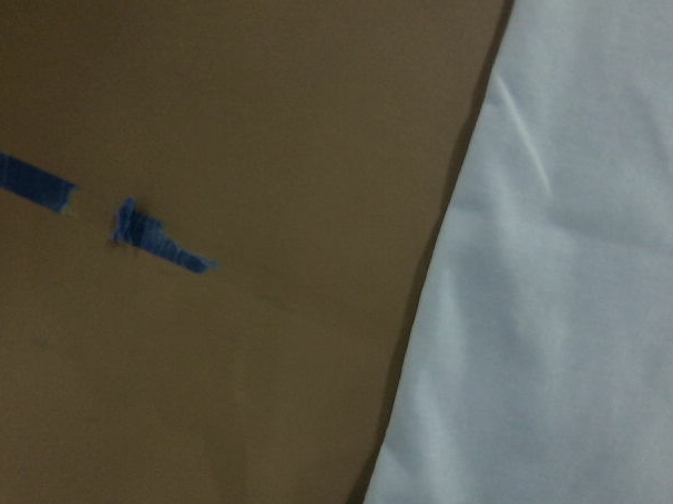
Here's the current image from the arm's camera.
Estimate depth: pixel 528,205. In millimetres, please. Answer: Maybe 154 mm.
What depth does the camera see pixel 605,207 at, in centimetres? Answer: Looks like 15.4 cm.
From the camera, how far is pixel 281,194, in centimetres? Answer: 15.5 cm, roughly.
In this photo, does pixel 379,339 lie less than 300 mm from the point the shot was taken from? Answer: yes
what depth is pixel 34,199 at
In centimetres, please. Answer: Looks like 15.6 cm.
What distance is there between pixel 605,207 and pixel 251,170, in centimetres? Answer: It's about 10.6 cm.
